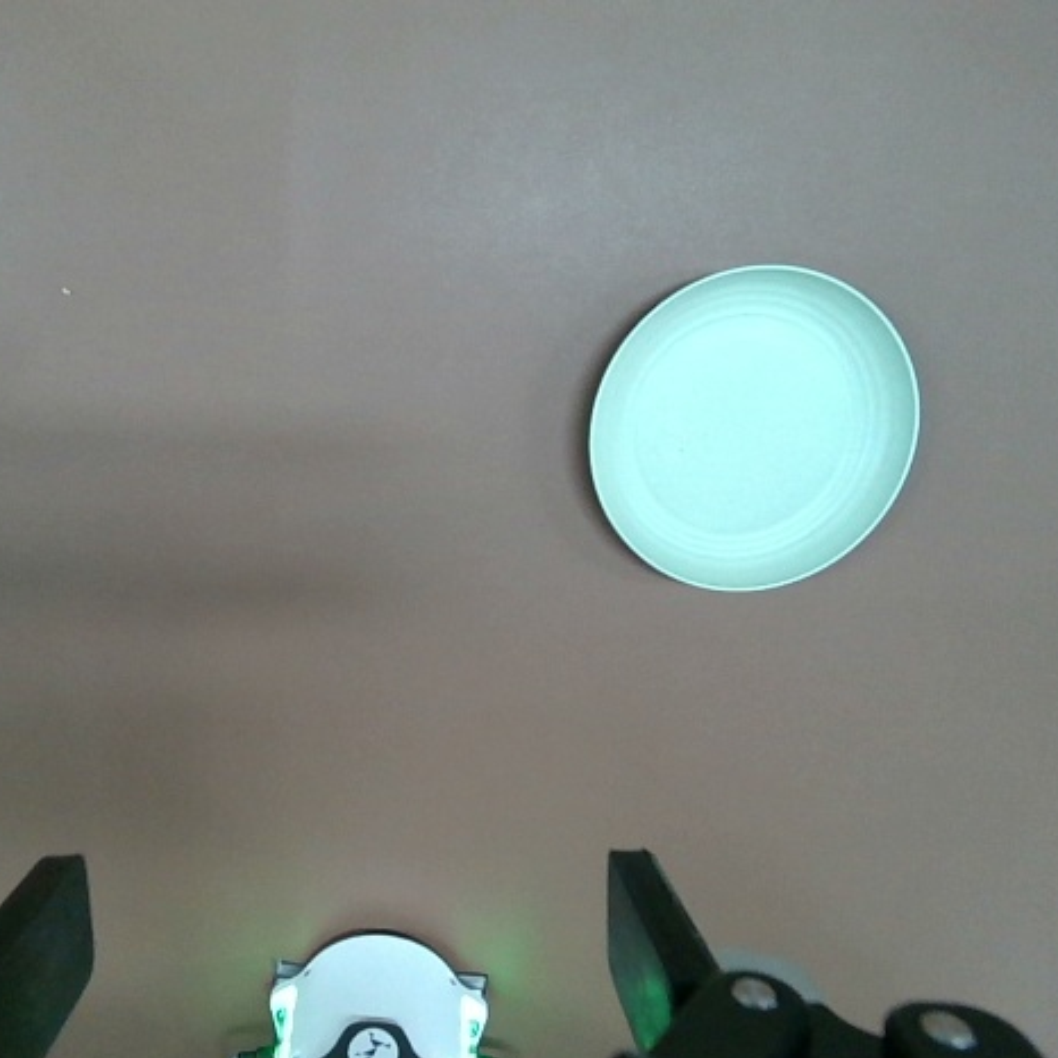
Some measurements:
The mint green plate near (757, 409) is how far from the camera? It's roughly 61 cm from the lens.
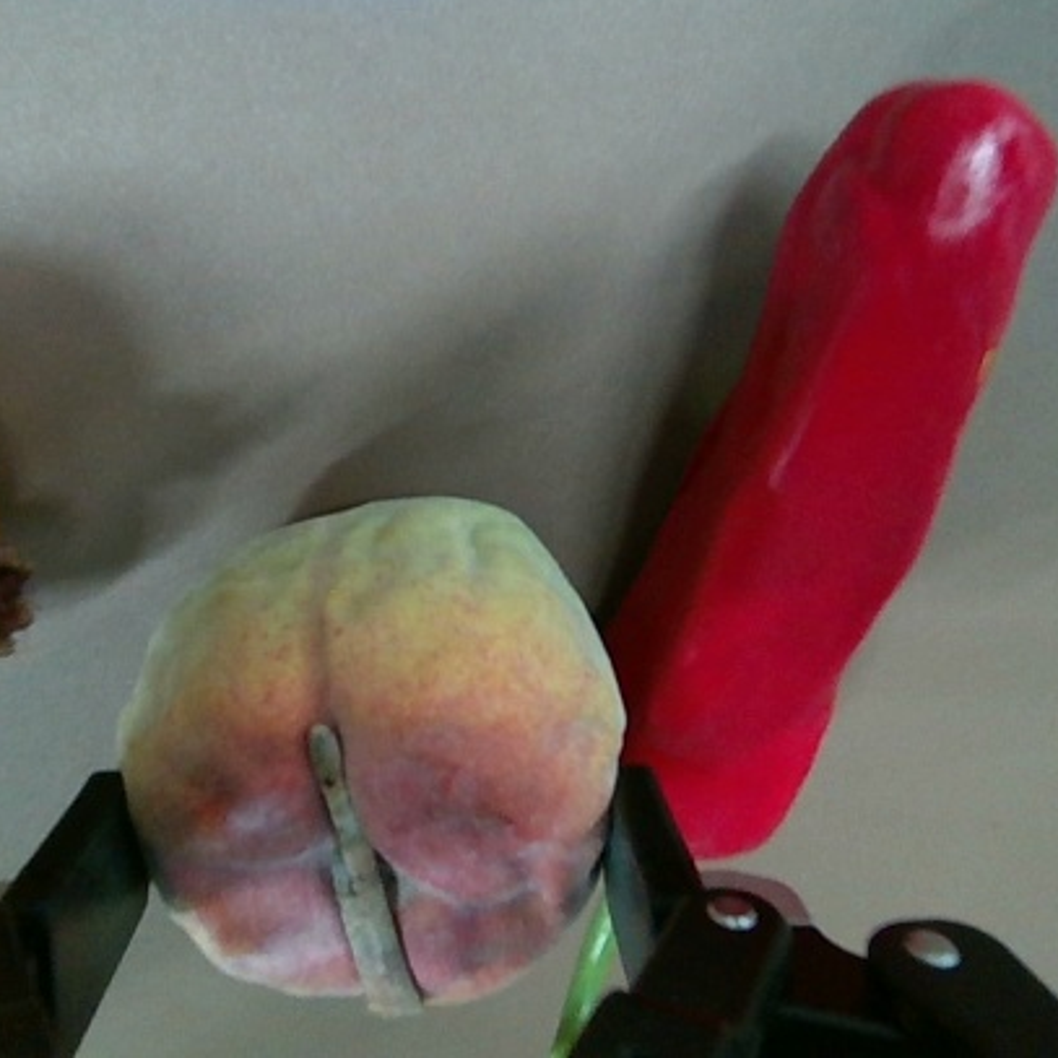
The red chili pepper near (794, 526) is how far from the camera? It's roughly 14 cm from the lens.
